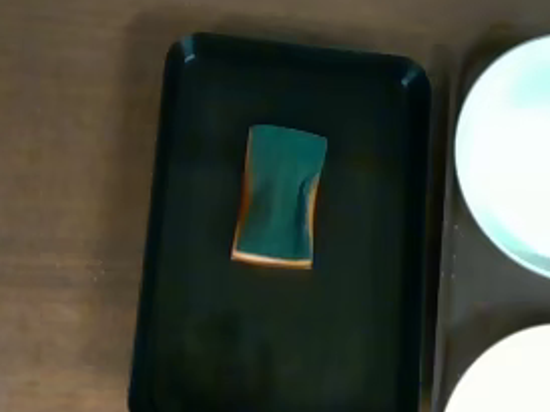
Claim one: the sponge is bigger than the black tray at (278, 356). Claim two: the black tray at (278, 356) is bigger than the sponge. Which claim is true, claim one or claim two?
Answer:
claim two
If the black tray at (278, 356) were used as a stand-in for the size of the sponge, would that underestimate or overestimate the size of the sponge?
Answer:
overestimate
